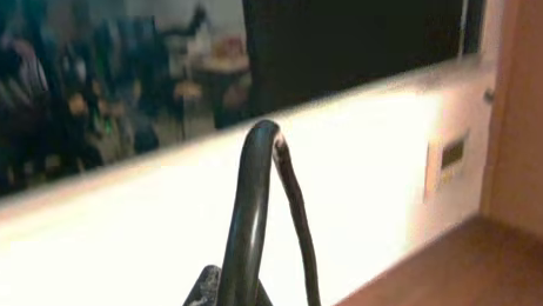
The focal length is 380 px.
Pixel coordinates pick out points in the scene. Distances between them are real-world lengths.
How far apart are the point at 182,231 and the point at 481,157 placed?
2.494 feet

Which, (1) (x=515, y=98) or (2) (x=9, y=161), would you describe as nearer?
(2) (x=9, y=161)

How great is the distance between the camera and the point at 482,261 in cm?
85.5

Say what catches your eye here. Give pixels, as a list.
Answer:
- strand (254, 211)

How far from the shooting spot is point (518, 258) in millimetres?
857

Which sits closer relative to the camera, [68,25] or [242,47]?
[68,25]

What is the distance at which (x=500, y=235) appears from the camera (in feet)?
3.06

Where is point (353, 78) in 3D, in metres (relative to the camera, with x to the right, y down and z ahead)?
(0.143, -0.133, 0.694)

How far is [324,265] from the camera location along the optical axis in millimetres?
712

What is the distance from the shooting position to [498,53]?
881 millimetres

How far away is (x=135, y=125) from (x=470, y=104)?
71.3cm

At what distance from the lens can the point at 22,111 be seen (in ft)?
1.32

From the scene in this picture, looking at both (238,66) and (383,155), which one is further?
(383,155)

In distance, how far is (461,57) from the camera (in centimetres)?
88.3

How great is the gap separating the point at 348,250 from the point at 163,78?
18.66 inches

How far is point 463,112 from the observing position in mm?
850

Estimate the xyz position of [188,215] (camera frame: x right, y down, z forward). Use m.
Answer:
(-0.112, 0.085, 0.507)

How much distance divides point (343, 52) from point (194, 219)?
377mm
